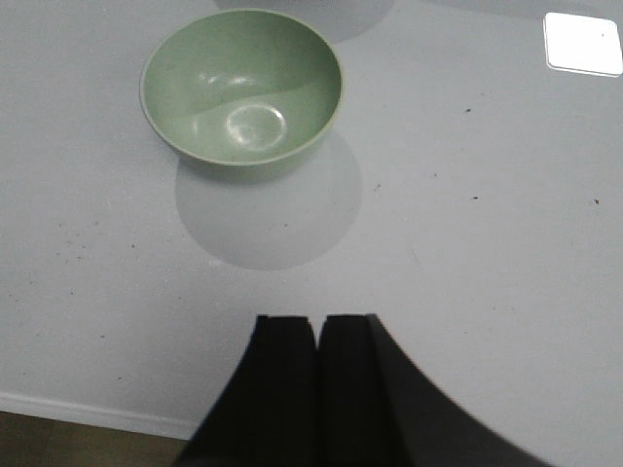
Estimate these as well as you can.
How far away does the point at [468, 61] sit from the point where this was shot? Depth: 16.0 inches.
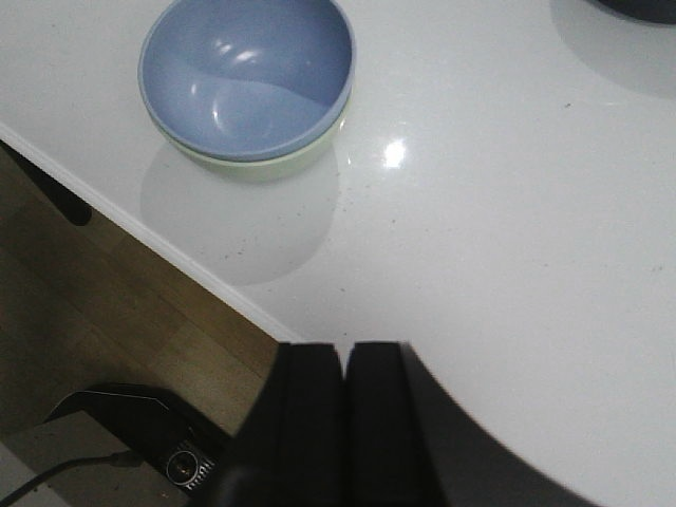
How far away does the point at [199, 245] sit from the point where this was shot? Depth: 14.0 inches.
